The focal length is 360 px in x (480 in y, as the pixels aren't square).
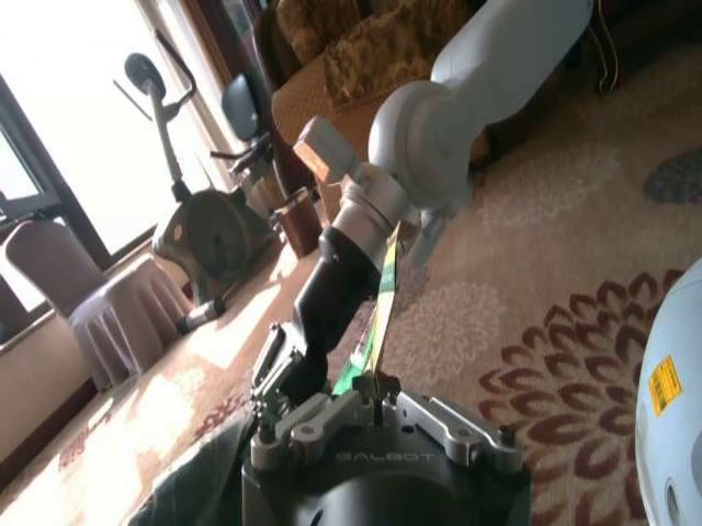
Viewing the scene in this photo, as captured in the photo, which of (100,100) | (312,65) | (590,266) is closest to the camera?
(590,266)

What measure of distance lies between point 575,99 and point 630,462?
5.205 feet

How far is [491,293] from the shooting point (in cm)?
92.2

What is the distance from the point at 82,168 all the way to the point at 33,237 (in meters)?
0.68

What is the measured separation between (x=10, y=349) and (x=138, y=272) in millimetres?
715

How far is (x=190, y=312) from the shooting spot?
2407 mm

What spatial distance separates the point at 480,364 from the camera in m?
0.76

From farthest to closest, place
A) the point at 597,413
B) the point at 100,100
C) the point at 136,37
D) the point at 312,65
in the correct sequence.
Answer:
the point at 136,37 → the point at 100,100 → the point at 312,65 → the point at 597,413

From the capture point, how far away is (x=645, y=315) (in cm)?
63.9

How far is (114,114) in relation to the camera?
2.98 meters

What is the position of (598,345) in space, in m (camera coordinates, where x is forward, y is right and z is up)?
(0.644, 0.443, -0.107)

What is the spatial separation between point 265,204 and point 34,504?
243.5cm

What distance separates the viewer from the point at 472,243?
1.17m

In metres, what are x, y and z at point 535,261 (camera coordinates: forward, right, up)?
(0.924, 0.470, 0.012)

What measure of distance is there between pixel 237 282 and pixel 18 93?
5.891ft

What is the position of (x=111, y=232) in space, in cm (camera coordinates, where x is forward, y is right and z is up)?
(276.4, -191.1, 20.5)

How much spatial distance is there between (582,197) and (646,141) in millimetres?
265

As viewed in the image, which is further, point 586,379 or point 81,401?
point 81,401

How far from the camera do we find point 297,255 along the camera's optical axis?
2105 millimetres

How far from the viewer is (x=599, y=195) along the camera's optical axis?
3.260 ft

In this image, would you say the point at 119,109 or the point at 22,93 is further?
the point at 119,109

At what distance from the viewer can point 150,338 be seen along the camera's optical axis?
213.5 centimetres

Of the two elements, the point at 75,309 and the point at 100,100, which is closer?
the point at 75,309
